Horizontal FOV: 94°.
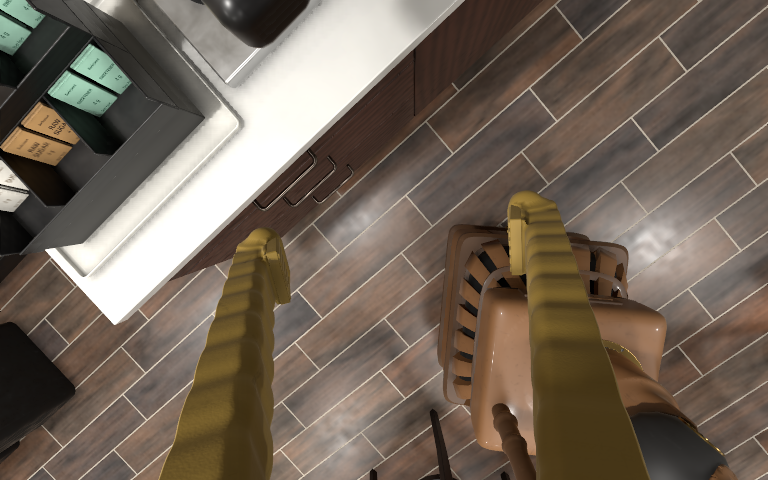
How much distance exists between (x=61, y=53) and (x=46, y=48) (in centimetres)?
4.2

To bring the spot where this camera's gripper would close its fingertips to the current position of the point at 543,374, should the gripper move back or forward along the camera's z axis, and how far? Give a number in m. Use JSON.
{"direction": "back", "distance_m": 0.147}

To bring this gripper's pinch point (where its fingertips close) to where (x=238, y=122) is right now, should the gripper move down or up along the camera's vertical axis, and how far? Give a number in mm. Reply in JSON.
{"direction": "up", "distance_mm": 186}

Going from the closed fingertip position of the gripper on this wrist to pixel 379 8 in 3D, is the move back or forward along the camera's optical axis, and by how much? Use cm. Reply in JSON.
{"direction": "forward", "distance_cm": 31.3}

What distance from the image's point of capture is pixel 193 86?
582mm

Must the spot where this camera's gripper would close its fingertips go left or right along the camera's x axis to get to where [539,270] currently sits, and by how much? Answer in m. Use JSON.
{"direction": "right", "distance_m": 0.052}

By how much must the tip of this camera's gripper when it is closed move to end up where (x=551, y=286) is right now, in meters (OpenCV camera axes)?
(0.050, 0.017, -0.112)

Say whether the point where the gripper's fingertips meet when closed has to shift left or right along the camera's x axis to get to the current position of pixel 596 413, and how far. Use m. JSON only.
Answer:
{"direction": "right", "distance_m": 0.036}

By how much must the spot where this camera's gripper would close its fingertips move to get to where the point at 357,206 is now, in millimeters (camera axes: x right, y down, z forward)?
(-115, -135, 1231)

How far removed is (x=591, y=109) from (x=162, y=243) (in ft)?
4.758

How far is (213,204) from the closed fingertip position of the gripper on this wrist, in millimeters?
481

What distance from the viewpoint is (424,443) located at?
157.7 cm

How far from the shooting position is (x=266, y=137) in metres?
0.587

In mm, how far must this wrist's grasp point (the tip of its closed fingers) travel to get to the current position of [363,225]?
1244

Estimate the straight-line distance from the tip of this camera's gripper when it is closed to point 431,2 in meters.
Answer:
0.473

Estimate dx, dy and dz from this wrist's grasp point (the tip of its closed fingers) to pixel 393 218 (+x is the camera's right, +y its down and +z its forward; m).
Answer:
(0.032, -0.086, 1.225)

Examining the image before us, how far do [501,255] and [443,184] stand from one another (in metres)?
0.490

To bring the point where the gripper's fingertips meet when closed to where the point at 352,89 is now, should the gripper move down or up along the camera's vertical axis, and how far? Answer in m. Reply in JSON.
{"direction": "up", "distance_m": 0.235}

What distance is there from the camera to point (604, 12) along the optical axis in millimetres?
1298

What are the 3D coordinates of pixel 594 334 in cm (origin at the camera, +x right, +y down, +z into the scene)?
(5.7, 2.5, 9.7)
